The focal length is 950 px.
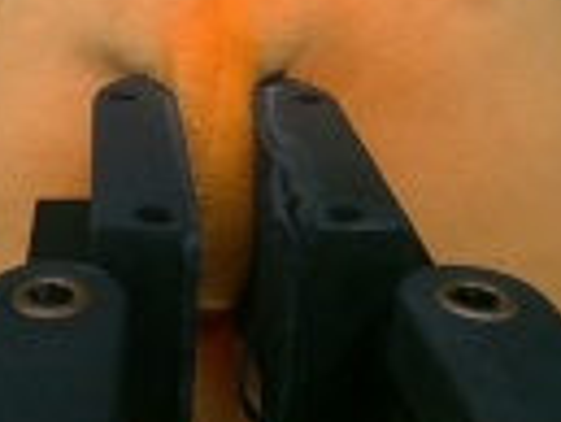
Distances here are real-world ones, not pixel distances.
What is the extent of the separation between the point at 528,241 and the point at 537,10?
0.032 meters

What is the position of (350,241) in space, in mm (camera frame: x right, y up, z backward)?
(5, -2, -79)

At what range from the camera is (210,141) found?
0.339 feet

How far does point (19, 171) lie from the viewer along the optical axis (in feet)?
0.374

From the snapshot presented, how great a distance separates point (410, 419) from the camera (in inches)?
3.04

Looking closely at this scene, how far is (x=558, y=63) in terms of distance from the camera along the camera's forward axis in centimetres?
13.4

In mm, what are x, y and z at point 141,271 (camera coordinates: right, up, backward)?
(-12, -5, -79)

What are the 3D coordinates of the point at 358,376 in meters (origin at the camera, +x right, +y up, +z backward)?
(0.006, -0.014, -0.085)

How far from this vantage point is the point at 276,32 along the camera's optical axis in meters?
0.110

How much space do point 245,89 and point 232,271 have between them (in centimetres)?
2.1

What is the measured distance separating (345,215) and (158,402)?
0.023 meters

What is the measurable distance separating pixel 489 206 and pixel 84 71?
5.4 cm

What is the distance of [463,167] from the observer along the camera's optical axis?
12.4 cm

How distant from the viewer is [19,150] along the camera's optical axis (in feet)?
0.375

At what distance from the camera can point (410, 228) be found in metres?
0.080

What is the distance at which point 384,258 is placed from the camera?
8.1 cm
